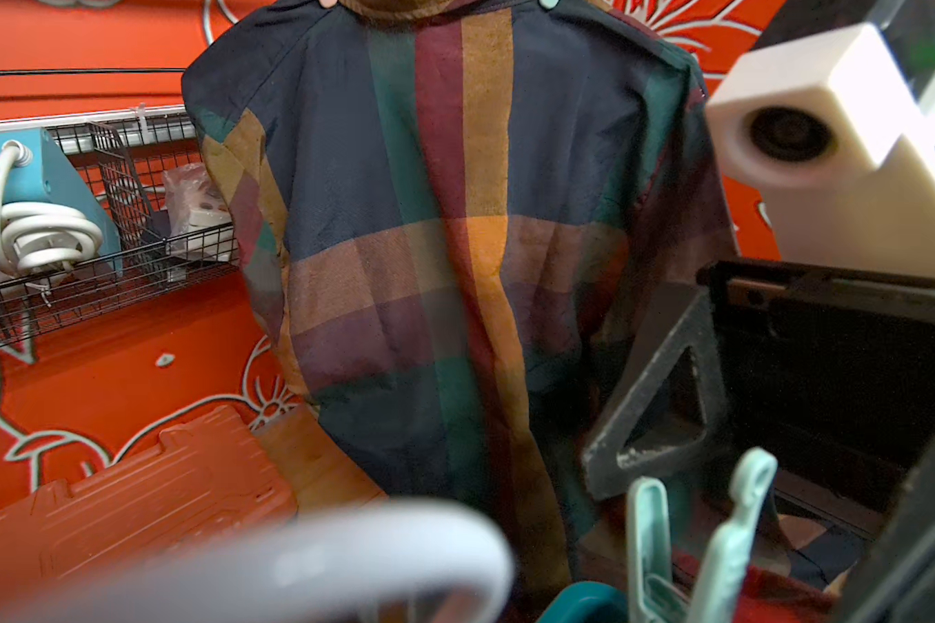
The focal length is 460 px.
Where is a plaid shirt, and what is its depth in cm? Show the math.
Pixel: (457, 154)
Edge pixels: (317, 410), (602, 4)
Size in the image = sqrt((602 - 317)^2 + (410 - 4)^2) = 496 px
Real size: about 36.2 cm
Distance = focal length * real size / size in the image = 460 * 36.2 / 496 = 33.6 cm
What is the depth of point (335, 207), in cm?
34.8
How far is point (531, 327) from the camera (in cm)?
39.0
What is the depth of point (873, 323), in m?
0.14
